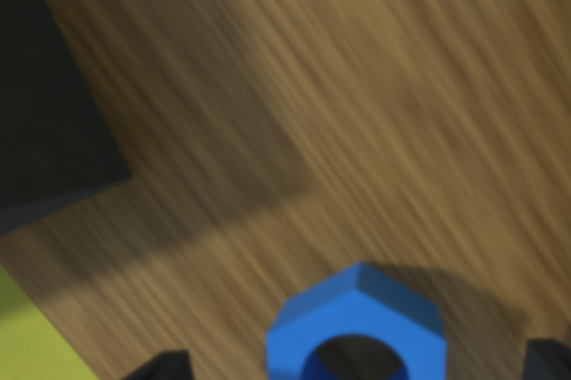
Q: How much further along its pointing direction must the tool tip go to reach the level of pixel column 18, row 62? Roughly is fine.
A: approximately 1 cm
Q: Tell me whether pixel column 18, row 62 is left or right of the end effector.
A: left
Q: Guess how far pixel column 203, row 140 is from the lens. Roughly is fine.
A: approximately 10 cm
